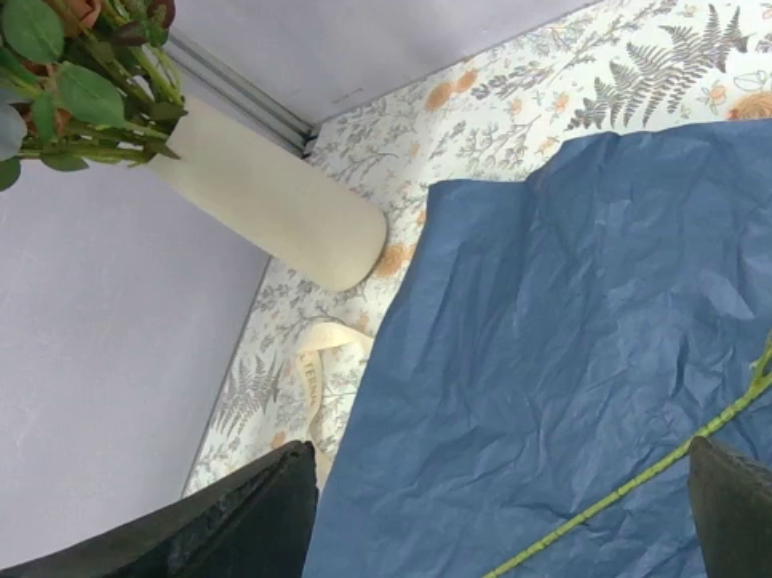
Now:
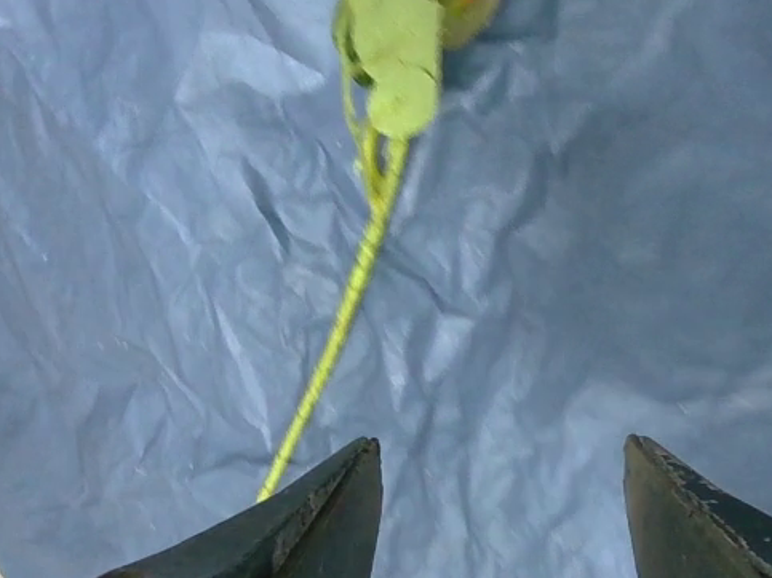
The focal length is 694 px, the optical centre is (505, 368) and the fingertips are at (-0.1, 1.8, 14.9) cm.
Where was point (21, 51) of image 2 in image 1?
[601, 237]
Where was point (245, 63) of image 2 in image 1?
[716, 290]
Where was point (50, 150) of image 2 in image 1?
[576, 285]
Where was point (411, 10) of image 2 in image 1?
out of view
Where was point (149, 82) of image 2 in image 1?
[661, 276]
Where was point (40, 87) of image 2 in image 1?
[599, 255]
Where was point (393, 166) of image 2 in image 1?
out of view
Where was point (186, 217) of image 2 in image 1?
[630, 348]
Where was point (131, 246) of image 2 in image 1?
[584, 350]
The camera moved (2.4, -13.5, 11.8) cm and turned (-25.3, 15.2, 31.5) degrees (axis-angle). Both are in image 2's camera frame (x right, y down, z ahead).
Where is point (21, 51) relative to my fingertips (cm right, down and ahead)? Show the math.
In image 1: (601, 237)
Lens distortion: small
Corrected for the turn = (601, 237) rotated by (25.3, -15.2, -31.5) degrees = (222, -110)
Disparity in x = 222 - 21 = 201 px
Pixels from centre = 222 - 505 = -283 px
Depth = (focal length × move right - pixels from centre × move ahead) / disparity = (694 × 2.4 - (-283) × 11.8) / 201 = (1665.6 - (-3339.4)) / 201 = 5005 / 201 = 24.9 cm
Right of the camera ≈ -17.6 cm
Down from the camera ≈ -11.6 cm
Offset = (right, down, depth) - fingertips = (-17.6, -11.6, 24.9) - (-0.1, 1.8, 14.9) = (-17.5, -13.4, 10.0) cm
If I closed now, would that point be between the fingertips? no
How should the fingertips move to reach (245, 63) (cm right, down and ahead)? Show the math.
In image 1: (716, 290)
Lens distortion: small
Corrected for the turn = (716, 290) rotated by (25.3, -15.2, -31.5) degrees = (379, -106)
Disparity in y = -106 - 63 = -169 px
Pixels from centre = -106 - 368 = -474 px
Depth = (focal length × move down - pixels from centre × move ahead) / disparity = (694 × (-13.5) - (-474) × 11.8) / (-169) = (-9369 - (-5593.2)) / (-169) = -3775.8 / (-169) = 22.3 cm
Right of the camera ≈ -8.5 cm
Down from the camera ≈ -10.0 cm
Offset = (right, down, depth) - fingertips = (-8.5, -10.0, 22.3) - (-0.1, 1.8, 14.9) = (-8.4, -11.8, 7.4) cm
If I closed now, would that point be between the fingertips? no
